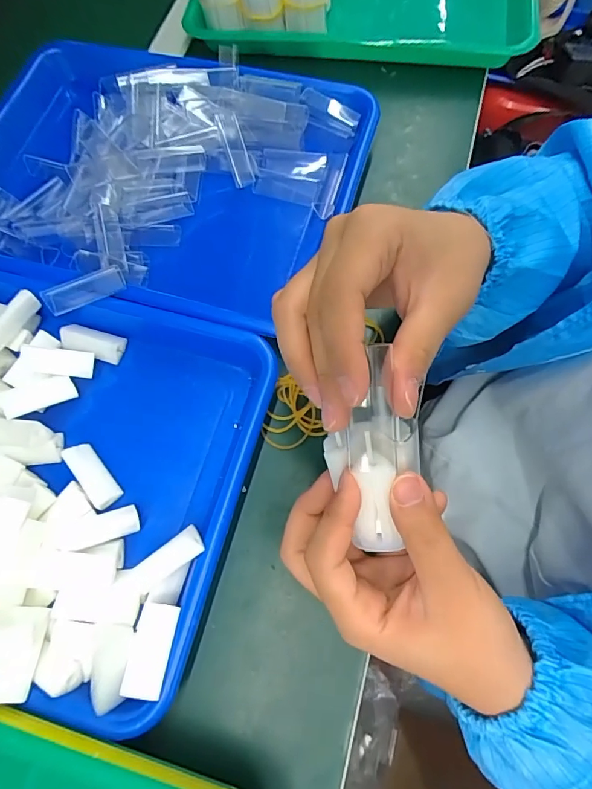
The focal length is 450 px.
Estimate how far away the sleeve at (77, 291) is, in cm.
32.7
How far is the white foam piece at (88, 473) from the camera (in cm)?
30.1
